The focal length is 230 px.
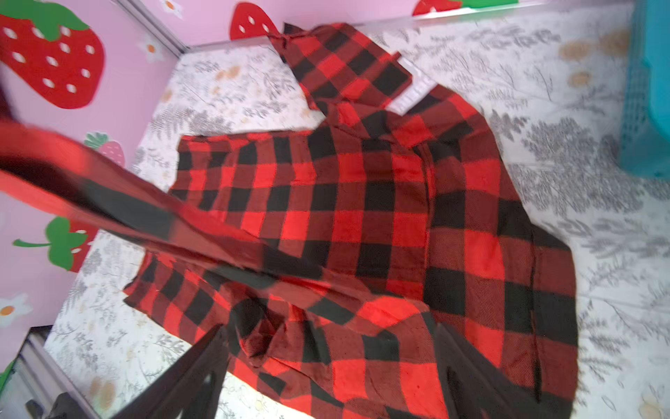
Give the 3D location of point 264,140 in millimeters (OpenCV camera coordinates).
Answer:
(-112, -100, 396)

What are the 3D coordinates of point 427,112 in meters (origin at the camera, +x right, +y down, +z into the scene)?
(0.125, -0.111, 0.304)

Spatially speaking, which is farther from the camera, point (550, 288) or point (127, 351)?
point (127, 351)

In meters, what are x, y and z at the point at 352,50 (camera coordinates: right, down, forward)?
(0.038, -0.251, 0.409)

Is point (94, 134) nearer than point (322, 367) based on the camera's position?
No

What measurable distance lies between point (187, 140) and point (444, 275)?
1.578 feet

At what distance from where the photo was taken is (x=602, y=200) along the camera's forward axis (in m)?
0.230

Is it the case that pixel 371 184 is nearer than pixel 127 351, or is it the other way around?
pixel 371 184

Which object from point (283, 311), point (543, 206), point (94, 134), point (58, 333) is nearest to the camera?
point (543, 206)

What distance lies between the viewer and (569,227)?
23.4cm

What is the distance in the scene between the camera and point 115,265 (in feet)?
1.588

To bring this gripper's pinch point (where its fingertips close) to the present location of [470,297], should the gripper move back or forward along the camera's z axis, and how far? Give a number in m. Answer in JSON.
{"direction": "forward", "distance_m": 0.136}

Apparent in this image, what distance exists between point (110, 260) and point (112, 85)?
15.58 inches

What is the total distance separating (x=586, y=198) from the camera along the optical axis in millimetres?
235

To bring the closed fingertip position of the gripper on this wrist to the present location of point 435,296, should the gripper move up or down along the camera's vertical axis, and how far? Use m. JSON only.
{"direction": "down", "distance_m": 0.040}

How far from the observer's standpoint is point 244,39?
552mm

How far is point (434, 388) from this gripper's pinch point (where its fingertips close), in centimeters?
17.7

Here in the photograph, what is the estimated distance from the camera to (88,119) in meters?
0.545

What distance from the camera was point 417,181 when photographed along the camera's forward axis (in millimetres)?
292

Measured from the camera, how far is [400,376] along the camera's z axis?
22.1 centimetres

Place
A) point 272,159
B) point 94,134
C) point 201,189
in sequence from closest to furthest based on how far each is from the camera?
point 272,159 → point 201,189 → point 94,134

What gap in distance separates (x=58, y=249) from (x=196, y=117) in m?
0.431

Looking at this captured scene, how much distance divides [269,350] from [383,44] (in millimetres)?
452

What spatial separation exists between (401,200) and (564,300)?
0.172m

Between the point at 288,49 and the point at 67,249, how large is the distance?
26.24 inches

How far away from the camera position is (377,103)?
1.174 feet

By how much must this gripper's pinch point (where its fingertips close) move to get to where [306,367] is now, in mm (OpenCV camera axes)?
(-26, 117, 163)
